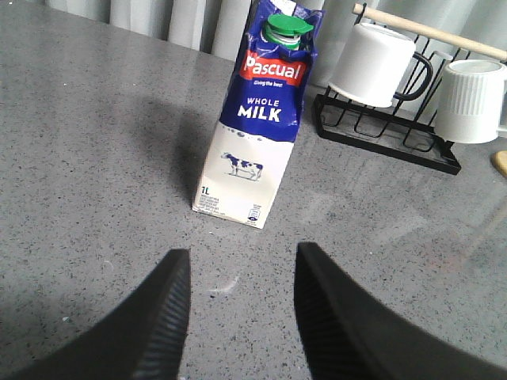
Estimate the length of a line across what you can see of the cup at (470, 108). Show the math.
Physical size ≈ 11.2 cm
Edge pixels: (470, 59), (470, 142)
Size in pixels = 142 − 59 = 83 px
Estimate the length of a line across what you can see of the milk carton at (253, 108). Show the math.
Physical size ≈ 6.2 cm
Edge pixels: (225, 100), (298, 122)
Size in pixels = √((298 − 225)² + (122 − 100)²) = 76 px
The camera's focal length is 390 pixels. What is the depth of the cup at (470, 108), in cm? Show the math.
Distance from the camera = focal length × physical size ÷ size in pixels = 390 × 11.2 ÷ 83 = 52.6 cm
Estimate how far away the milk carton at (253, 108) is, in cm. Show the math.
Distance from the camera = focal length × physical size ÷ size in pixels = 390 × 6.2 ÷ 76 = 31.8 cm
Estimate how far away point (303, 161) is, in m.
0.508
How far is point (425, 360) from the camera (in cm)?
6.4
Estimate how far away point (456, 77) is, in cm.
51.1
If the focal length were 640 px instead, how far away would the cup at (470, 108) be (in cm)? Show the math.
Distance from the camera = focal length × physical size ÷ size in pixels = 640 × 11.2 ÷ 83 = 86.4 cm
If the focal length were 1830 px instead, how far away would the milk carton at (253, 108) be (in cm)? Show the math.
Distance from the camera = focal length × physical size ÷ size in pixels = 1830 × 6.2 ÷ 76 = 149.3 cm
